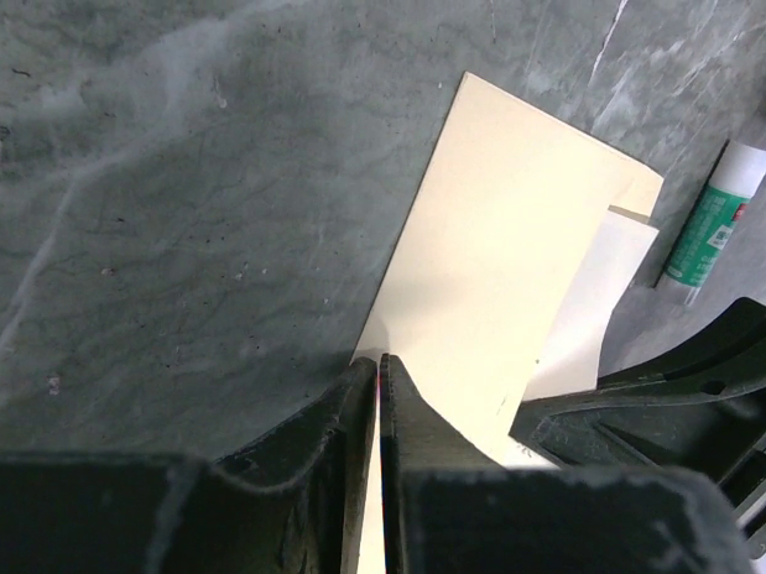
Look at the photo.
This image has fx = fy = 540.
Prompt: How far back from the lens is the glue stick?
Response: 0.240 m from the camera.

Prompt: Can you estimate how wide the glue stick actually is?
Response: About 0.019 m, judging by the image.

Prompt: Along its longest axis, how long is the glue stick?
Response: Around 0.078 m, longest side.

